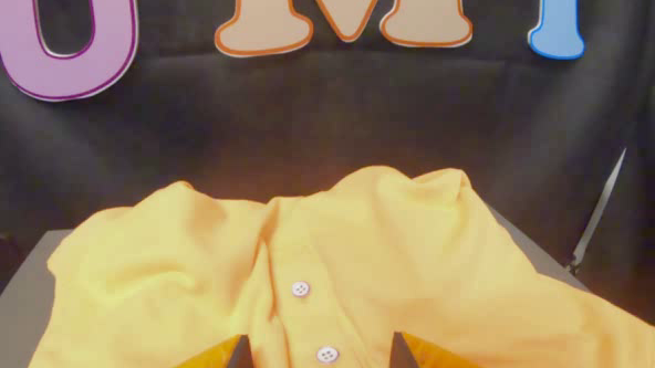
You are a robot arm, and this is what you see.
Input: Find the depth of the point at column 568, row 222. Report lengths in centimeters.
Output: 75.0 cm.
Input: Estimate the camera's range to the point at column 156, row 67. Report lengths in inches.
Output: 16.0 in.
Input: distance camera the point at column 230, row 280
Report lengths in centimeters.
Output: 16.7 cm.
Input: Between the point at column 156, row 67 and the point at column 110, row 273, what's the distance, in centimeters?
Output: 35.0 cm.
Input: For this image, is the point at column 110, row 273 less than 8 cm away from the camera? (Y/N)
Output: N.
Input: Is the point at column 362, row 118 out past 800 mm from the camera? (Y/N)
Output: N.
